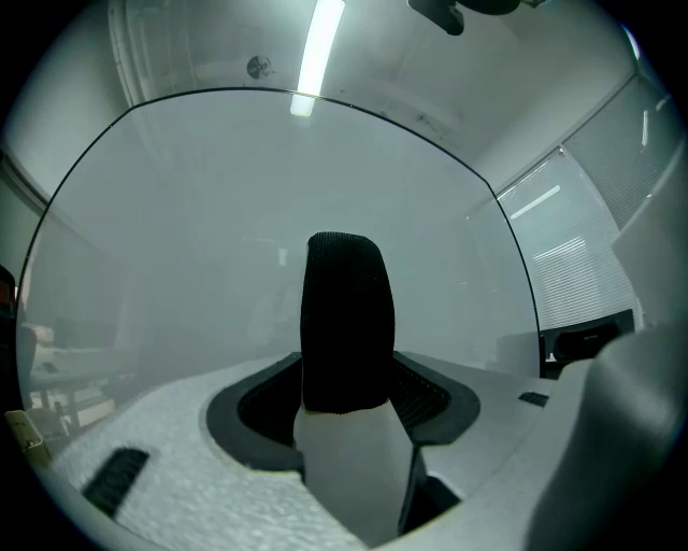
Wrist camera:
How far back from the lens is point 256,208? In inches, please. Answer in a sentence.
The camera is 4.7 inches from point 256,208.
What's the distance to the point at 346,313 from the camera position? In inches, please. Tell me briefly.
Depth: 3.4 inches.
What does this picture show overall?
A fisheye view of a room shows a black ribbed pad on a pale support in the middle, a large pale panel with a thin dark edge behind it, and a lit ceiling and window blinds beyond.
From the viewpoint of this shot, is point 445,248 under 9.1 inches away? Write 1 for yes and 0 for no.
1
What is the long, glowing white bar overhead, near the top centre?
It is a ceiling strip light.
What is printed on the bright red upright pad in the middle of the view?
The upright pad in the middle is black, not red, and no print can be seen on it.
